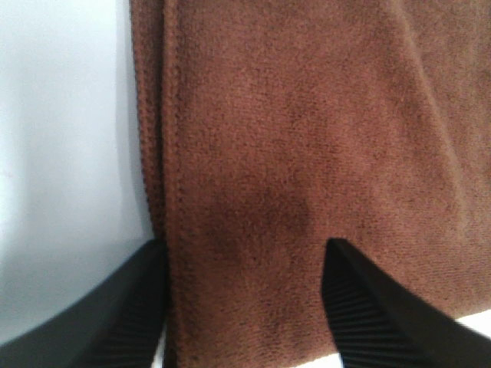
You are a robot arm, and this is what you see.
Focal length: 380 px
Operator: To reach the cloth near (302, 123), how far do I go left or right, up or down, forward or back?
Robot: You'd move 2.4 centimetres right, 3.6 centimetres up and 4.3 centimetres forward.
